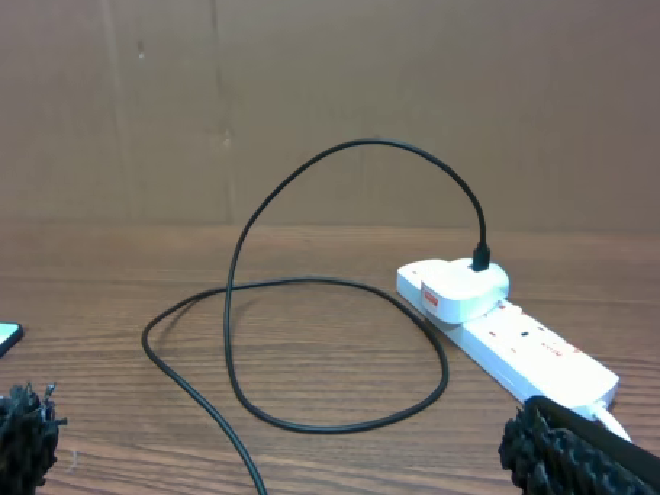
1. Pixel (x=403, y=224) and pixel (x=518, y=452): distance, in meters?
0.540 meters
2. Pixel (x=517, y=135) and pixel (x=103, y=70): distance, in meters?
0.517 meters
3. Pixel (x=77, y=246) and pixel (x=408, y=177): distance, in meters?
0.434 meters
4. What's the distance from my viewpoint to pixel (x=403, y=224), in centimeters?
63.3 centimeters
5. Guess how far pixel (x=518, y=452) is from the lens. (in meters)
0.100 meters
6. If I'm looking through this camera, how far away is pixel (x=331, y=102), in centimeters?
57.4 centimeters
